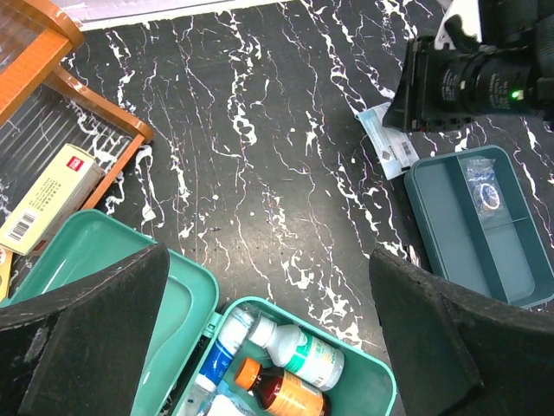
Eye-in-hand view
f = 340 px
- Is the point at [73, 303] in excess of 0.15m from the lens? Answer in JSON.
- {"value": false}
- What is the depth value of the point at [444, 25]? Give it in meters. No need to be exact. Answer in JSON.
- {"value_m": 0.33}
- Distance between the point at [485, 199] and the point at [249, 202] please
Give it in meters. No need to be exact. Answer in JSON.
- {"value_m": 0.33}
